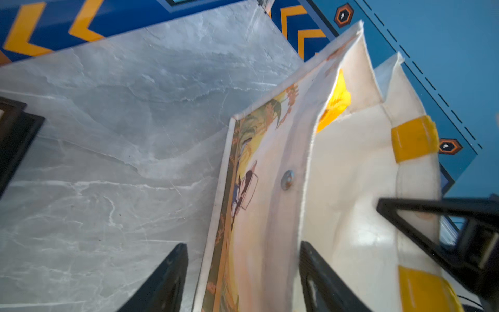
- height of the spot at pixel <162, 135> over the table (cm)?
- ~0.0 cm
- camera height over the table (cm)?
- ~30.6 cm
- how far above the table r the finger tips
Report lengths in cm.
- ~20.6 cm
